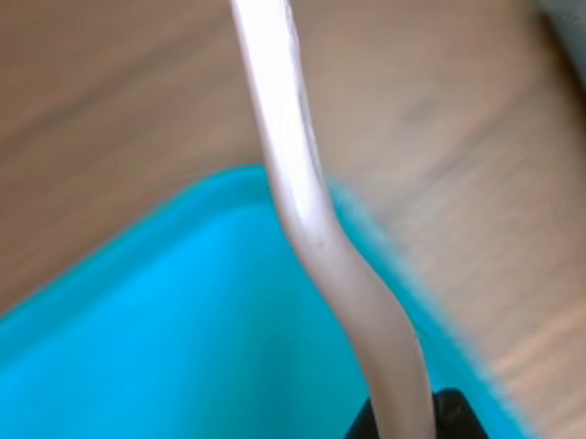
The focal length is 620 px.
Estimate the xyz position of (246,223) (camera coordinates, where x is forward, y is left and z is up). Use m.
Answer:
(0.289, 0.019, -0.001)

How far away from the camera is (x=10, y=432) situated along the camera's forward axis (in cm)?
28.9

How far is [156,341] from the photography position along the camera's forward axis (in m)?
0.29

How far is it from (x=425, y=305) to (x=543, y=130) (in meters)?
0.10

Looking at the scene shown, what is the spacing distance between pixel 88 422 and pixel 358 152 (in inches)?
6.50

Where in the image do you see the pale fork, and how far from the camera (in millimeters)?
(282, 137), 79 millimeters

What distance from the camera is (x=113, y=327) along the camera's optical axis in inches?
11.44

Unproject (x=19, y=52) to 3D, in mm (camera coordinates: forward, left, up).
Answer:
(313, 124, 78)

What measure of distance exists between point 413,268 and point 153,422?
0.13m

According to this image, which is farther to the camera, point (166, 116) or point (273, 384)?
point (166, 116)

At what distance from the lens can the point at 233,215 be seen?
28.9 centimetres

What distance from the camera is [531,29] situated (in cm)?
29.1

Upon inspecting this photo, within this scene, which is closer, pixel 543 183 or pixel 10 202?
pixel 543 183

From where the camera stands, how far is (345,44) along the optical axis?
29.8 centimetres

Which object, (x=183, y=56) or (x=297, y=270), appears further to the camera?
(x=183, y=56)

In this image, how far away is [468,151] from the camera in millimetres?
286

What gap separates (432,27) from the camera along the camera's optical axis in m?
0.30
